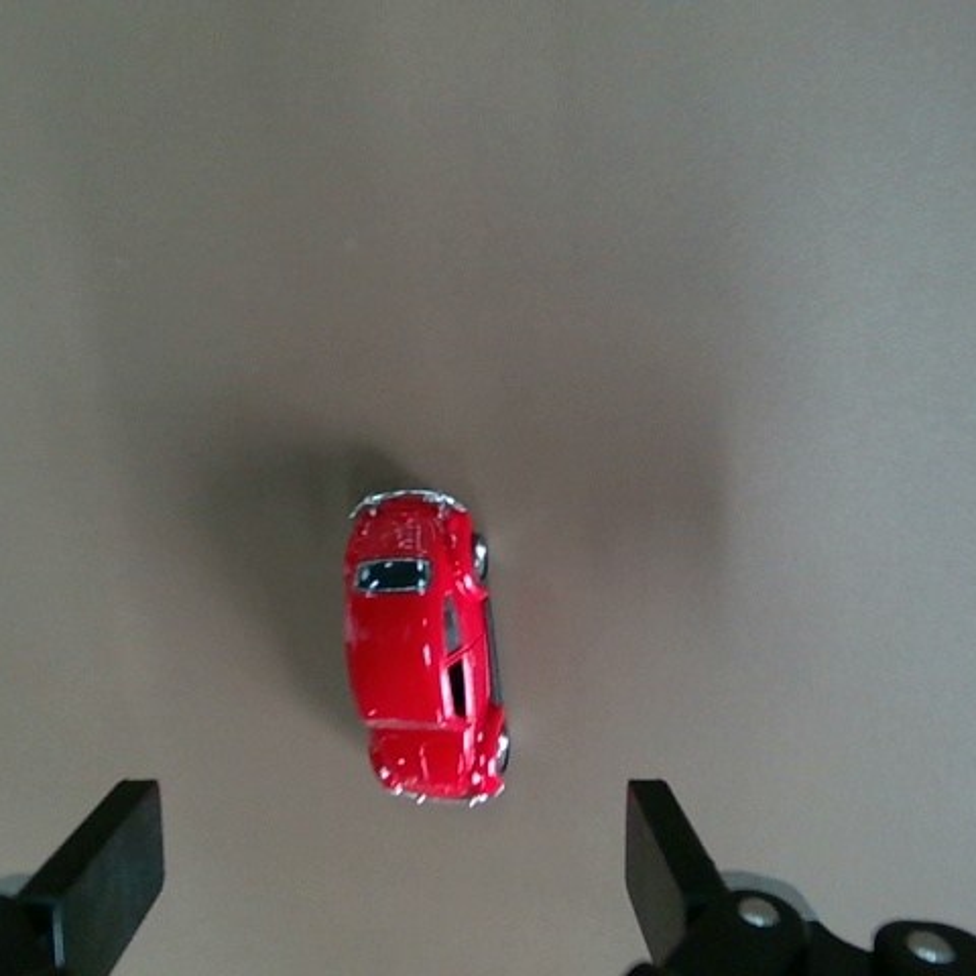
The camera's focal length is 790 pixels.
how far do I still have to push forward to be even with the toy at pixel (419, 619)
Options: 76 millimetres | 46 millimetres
76 millimetres
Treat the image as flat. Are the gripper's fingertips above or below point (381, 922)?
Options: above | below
above
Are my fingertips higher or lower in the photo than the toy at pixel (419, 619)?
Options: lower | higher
lower
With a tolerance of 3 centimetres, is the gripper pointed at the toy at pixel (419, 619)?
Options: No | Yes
Yes
